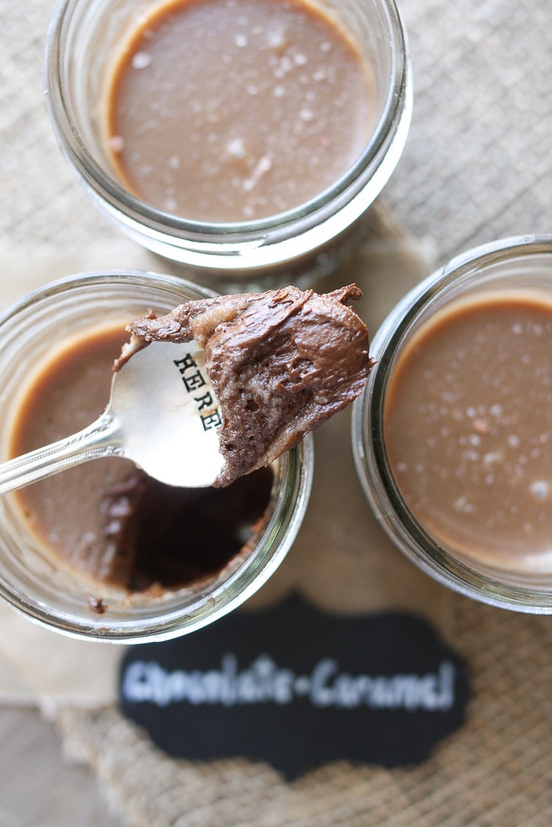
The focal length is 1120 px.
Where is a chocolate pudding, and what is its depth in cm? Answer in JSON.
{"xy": [121, 495], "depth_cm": 26.2}
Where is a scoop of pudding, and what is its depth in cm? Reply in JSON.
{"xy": [271, 364], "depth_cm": 21.4}
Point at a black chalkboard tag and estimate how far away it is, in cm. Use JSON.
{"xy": [299, 689], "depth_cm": 29.2}
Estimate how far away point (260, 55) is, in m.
0.266
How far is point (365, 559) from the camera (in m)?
0.289
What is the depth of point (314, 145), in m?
0.263
